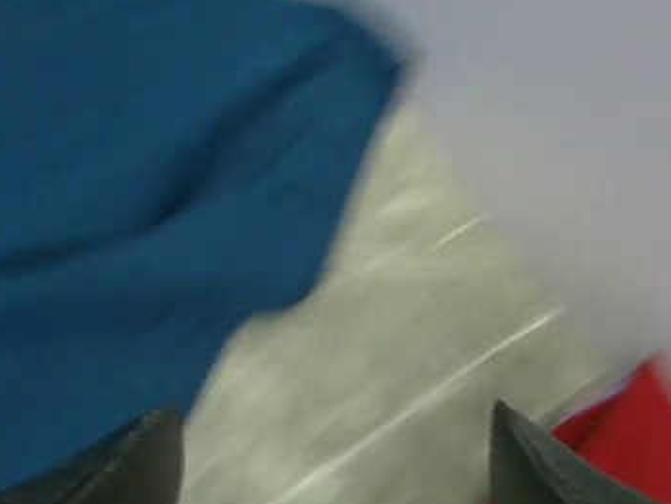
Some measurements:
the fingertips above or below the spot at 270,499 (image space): above
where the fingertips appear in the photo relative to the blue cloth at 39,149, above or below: below
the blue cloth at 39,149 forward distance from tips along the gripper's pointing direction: 0.162m
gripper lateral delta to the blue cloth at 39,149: left: 0.122m
